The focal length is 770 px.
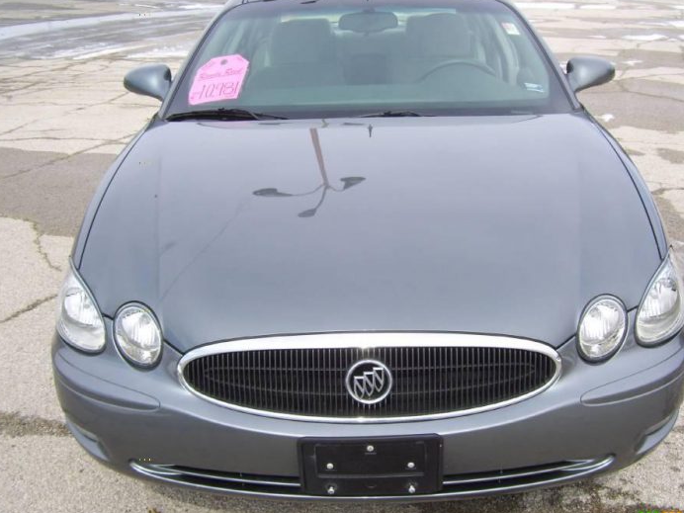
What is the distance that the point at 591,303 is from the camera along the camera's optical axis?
6.42ft

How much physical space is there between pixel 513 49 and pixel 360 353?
2.02 m

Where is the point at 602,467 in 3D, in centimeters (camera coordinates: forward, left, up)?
(199, -67, -54)

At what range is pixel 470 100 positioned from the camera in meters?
3.06

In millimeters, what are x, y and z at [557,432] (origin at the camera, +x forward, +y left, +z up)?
(1885, -528, -430)

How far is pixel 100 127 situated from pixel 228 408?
5728 mm

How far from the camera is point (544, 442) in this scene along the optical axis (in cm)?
189

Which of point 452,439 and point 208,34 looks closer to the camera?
point 452,439

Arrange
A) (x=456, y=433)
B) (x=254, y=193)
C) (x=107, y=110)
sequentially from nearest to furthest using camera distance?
(x=456, y=433) → (x=254, y=193) → (x=107, y=110)

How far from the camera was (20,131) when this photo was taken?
22.8ft

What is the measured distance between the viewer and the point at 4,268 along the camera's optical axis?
4.02 m

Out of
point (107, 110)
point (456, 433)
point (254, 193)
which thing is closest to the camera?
point (456, 433)

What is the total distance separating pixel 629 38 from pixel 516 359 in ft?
42.0

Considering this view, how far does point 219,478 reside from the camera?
197 cm

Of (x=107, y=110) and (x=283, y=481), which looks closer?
(x=283, y=481)

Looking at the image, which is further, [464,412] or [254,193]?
[254,193]

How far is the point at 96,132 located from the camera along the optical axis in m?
6.83

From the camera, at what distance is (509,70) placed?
3.27 meters

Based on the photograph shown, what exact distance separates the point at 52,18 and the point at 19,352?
15131 mm

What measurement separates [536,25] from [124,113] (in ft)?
32.9

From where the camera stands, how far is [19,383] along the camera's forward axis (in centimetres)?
295

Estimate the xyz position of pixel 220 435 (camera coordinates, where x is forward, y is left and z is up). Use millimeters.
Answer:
(1874, 295, -436)

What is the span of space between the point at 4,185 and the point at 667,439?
15.1ft
